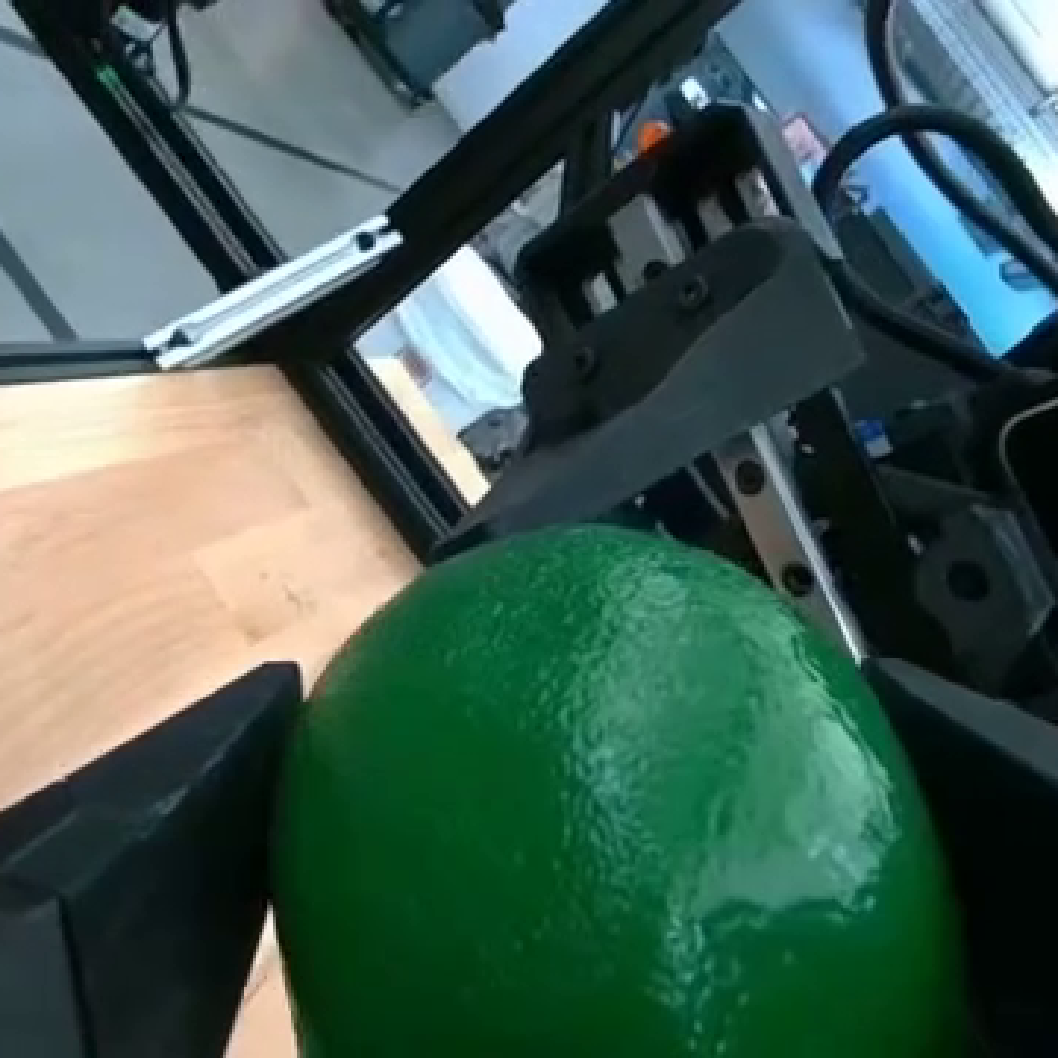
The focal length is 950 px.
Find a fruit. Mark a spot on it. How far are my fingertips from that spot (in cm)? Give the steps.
Where the fingertips would meet: pixel (574, 696), depth ≈ 10.9 cm
Fruit: pixel (606, 856), depth ≈ 6.9 cm
Ahead = object depth − fingertip depth = 6.9 − 10.9 = -4.0 cm
Right of the fingertips ≈ -0.1 cm
Down from the fingertips ≈ 0.5 cm
Distance = √(ahead² + right² + down²) = √((-4.0)² + (-0.1)² + 0.5²) = 4.0 cm
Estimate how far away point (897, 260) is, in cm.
405.9
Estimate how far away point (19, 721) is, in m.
0.279
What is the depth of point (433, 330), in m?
2.010
